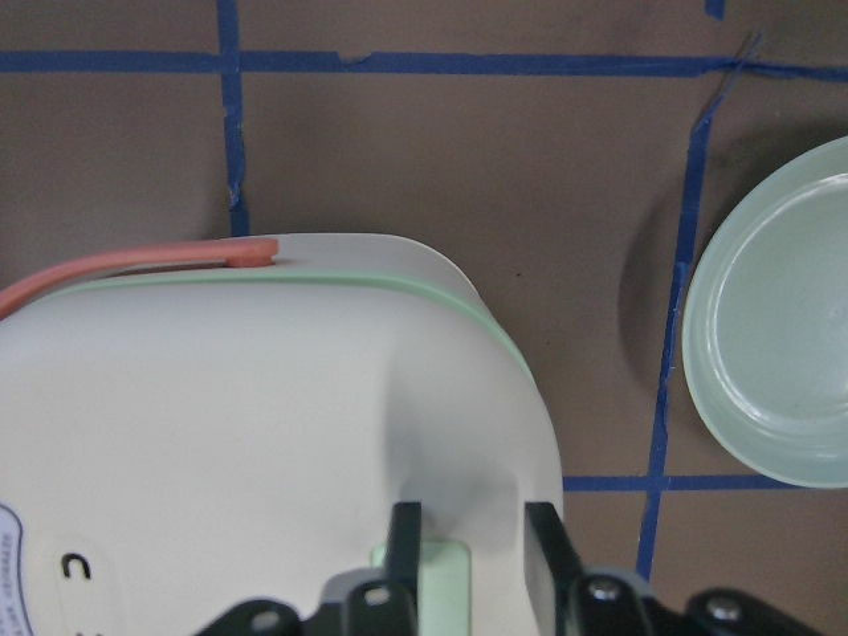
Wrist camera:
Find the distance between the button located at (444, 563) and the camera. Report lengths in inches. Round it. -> 7
